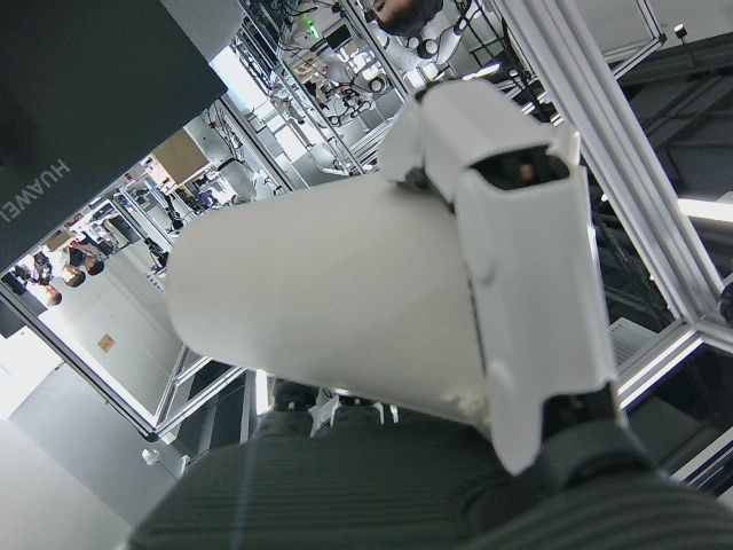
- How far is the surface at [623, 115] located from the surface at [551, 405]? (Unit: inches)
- 23 in
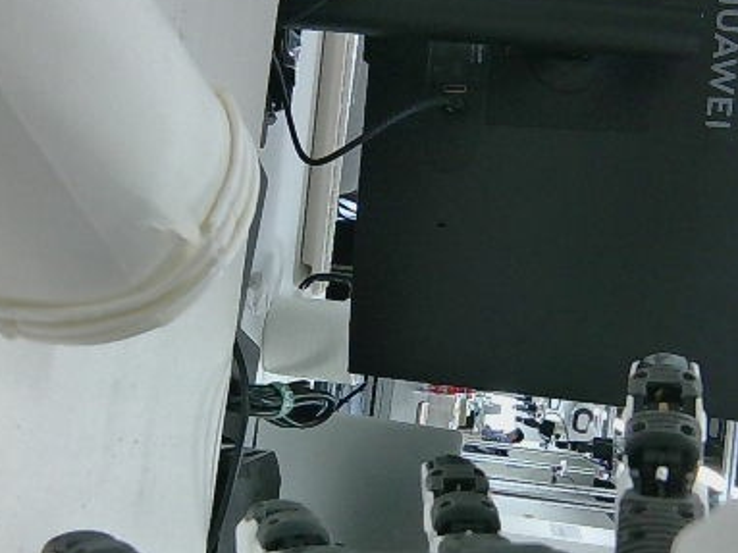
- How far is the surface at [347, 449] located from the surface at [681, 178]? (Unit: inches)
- 14 in
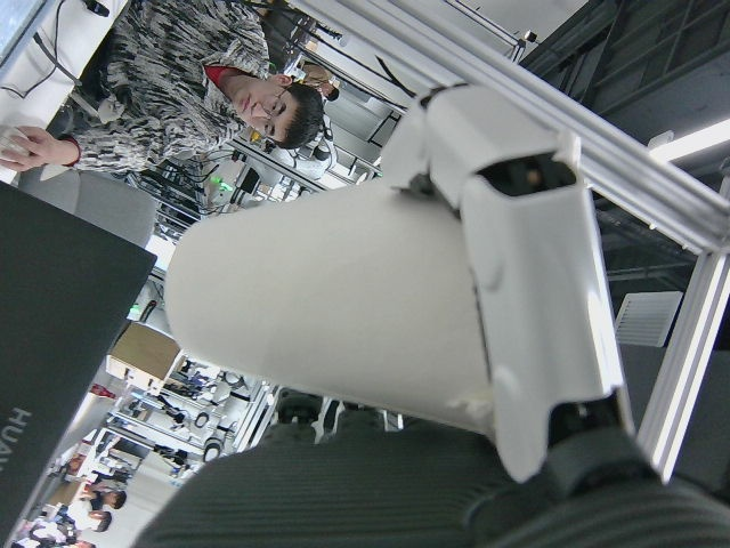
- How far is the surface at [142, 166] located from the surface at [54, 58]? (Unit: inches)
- 24 in
